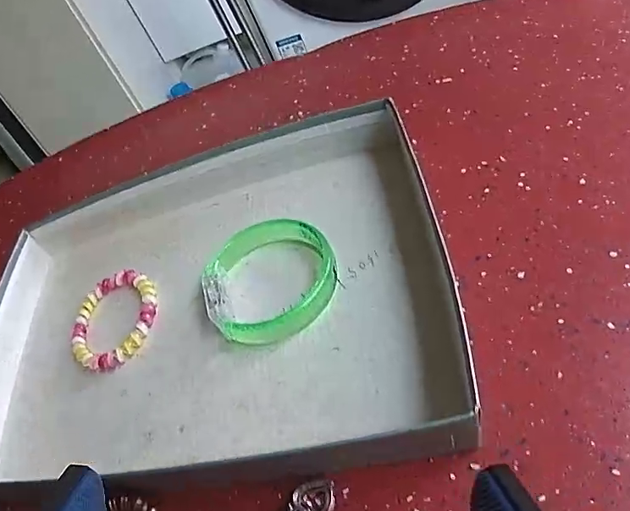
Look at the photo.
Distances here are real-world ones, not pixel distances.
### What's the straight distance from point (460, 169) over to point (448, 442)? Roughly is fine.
7 inches.

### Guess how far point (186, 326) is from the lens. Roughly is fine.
11 inches.

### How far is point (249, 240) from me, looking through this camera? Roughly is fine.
12 inches.

